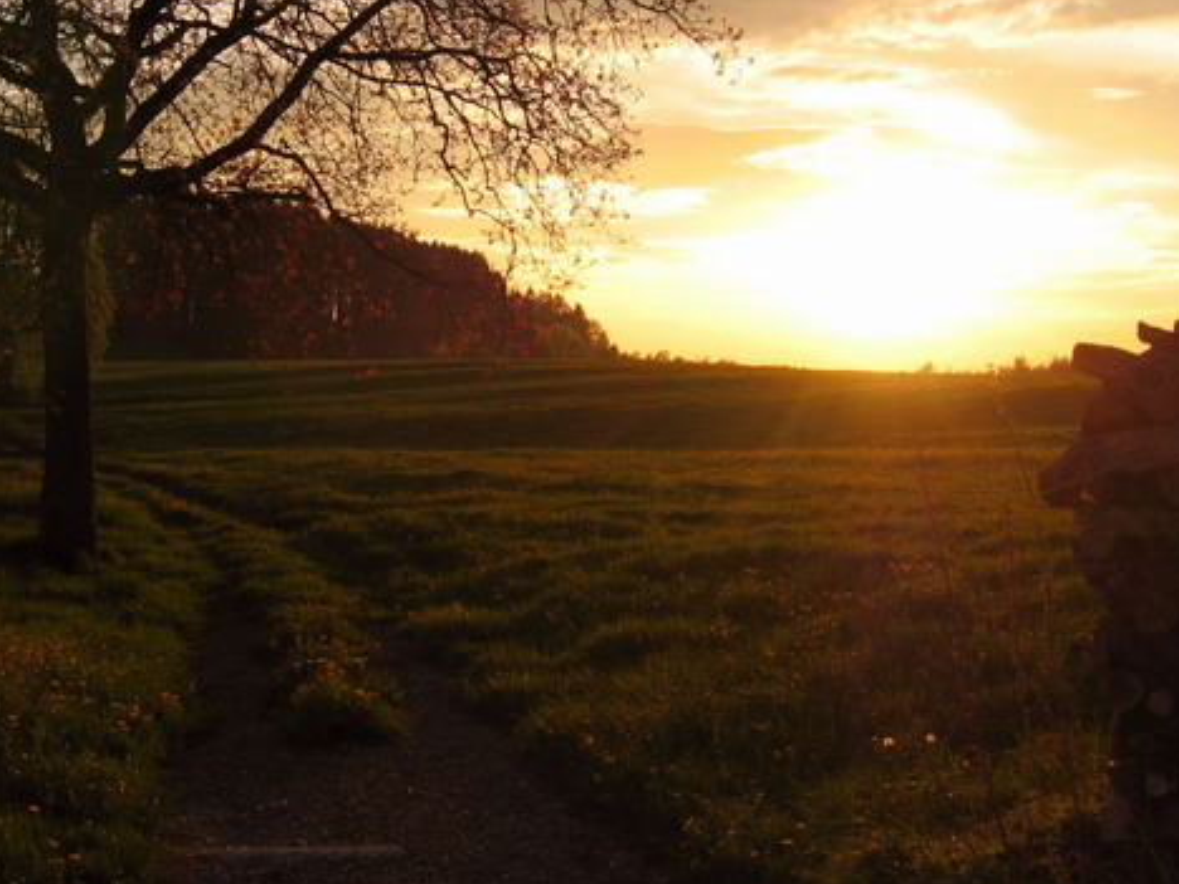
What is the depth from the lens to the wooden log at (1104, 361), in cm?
646.1
